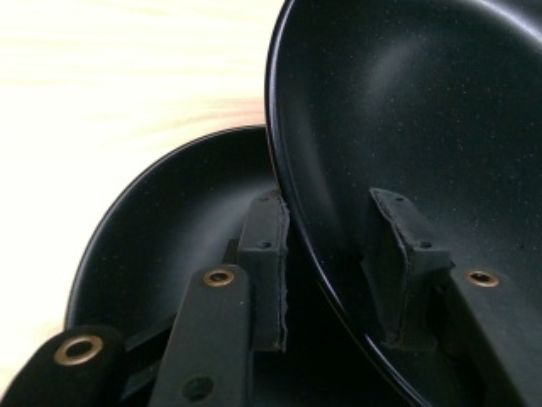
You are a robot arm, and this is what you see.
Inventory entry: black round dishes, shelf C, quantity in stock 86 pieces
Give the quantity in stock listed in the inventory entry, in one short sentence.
The quantity in stock is 86 pieces.
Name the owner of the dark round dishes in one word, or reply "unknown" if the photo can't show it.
Unknown
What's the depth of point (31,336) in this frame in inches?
6.5 in
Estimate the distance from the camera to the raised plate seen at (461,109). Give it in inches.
6.6 in
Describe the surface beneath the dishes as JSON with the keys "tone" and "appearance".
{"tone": "light", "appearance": "wood grain"}
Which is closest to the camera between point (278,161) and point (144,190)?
point (278,161)
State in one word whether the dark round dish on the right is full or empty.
Empty
